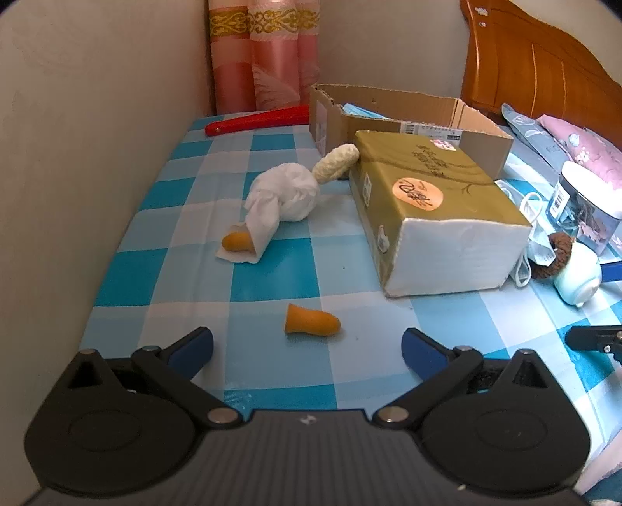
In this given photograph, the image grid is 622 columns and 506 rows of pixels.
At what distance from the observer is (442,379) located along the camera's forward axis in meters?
0.073

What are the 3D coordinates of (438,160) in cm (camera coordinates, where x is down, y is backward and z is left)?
(-7.2, -18.5, -9.4)

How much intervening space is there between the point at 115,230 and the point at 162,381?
7.66 inches

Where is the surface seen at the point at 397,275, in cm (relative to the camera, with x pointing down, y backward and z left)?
(0.8, -15.9, -5.2)

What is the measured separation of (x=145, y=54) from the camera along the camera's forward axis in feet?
0.726

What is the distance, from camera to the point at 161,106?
0.964 feet

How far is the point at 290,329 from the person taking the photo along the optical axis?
14.9 cm

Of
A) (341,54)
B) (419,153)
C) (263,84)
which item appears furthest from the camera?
(341,54)

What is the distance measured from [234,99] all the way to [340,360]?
1.951 ft

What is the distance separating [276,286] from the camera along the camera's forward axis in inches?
7.15

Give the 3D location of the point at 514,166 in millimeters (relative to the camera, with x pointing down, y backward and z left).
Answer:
(-151, -356, -331)

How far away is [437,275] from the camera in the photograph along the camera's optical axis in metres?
0.161

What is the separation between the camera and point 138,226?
22.7 centimetres

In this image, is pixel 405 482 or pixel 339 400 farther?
pixel 339 400

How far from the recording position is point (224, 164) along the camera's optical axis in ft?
1.003

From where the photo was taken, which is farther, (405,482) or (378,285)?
(378,285)

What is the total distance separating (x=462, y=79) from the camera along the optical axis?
3.170 ft

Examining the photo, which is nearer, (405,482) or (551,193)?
(405,482)

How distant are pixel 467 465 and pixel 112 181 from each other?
0.278 meters

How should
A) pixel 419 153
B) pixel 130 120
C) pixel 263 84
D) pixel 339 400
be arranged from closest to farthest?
1. pixel 339 400
2. pixel 419 153
3. pixel 130 120
4. pixel 263 84

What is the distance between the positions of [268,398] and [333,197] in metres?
0.183

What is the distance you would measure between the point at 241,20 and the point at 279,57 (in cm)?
14.2

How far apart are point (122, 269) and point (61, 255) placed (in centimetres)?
5.8
